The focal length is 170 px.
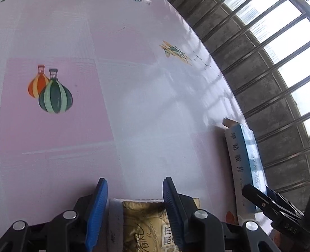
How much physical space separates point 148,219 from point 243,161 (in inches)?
7.02

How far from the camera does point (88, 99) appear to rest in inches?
6.09

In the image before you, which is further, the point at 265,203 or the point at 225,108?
the point at 225,108

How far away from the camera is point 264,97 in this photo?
2.677ft

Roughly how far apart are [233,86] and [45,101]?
3.403 feet

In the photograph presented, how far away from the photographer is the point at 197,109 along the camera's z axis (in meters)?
0.26

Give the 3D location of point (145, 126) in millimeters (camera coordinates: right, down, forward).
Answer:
(-10, 1, 181)

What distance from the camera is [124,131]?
0.16m

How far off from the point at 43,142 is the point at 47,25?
156 mm

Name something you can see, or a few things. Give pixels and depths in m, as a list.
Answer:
- gold tissue pack (146, 232): 0.097 m
- box (245, 164): 0.218 m

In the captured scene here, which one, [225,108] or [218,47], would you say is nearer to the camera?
[225,108]

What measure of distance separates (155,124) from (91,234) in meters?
0.14

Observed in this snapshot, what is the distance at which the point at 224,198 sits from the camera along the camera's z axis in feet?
0.70

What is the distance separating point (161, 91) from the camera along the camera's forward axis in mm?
223

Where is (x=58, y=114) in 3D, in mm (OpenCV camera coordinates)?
(-81, -11, 131)

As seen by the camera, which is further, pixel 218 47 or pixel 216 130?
pixel 218 47

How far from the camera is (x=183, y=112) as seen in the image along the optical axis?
0.756 feet

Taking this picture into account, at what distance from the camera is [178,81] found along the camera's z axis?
258 millimetres
